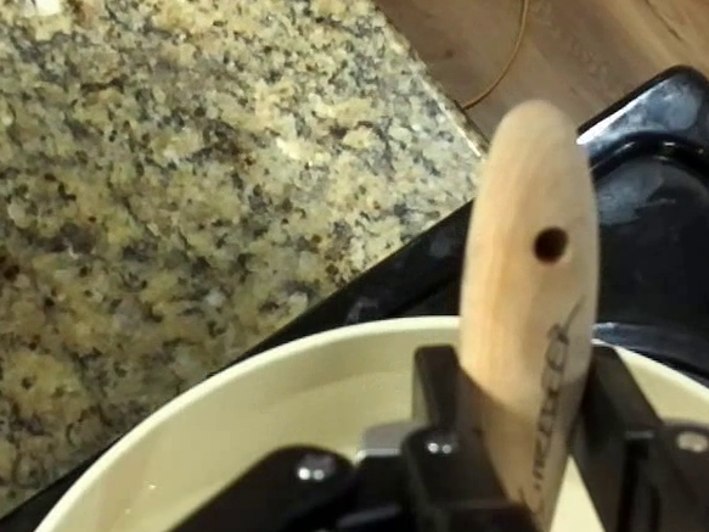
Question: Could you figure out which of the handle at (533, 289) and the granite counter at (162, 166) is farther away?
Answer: Probably the granite counter.

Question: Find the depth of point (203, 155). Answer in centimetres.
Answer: Its depth is about 41.3 centimetres.

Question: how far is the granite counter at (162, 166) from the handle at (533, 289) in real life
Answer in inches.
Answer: Approximately 11.7 inches.

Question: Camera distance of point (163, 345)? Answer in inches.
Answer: Depth: 15.2 inches.

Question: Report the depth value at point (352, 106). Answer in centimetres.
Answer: Its depth is about 42.2 centimetres.

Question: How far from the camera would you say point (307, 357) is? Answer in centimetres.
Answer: 26.4 centimetres or so.

